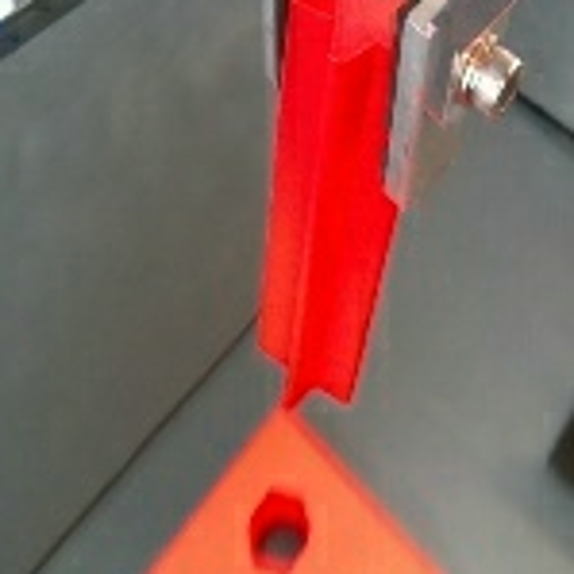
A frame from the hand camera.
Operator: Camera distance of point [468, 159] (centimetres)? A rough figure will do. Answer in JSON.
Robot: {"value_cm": 54}
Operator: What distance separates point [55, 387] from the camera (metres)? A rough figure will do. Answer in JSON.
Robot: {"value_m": 0.40}
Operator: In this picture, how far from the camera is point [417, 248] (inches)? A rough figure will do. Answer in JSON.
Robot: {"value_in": 20}
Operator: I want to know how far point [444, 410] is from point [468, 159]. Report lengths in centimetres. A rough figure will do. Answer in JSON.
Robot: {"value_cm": 19}
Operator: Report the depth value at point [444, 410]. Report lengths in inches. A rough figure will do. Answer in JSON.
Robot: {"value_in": 17}
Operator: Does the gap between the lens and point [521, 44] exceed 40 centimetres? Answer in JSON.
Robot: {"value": true}
